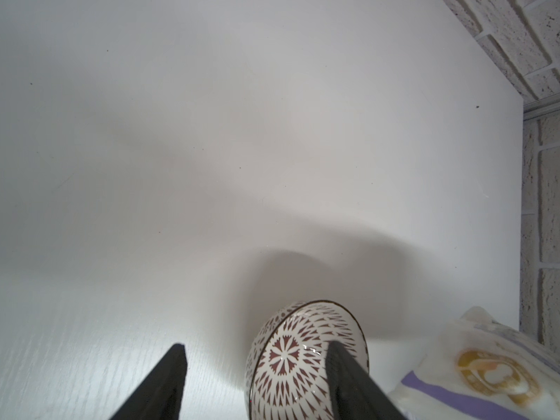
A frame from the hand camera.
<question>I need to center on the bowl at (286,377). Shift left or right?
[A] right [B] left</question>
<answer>A</answer>
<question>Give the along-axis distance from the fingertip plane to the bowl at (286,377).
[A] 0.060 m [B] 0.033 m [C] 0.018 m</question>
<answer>A</answer>
